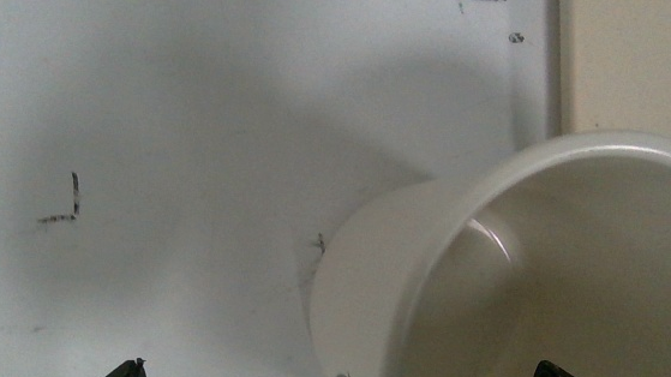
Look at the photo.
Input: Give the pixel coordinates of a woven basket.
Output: woven basket not found
Input: Is the separation between the mug seen at column 479, row 345 and the tool tip below 9.6 in?
Output: yes
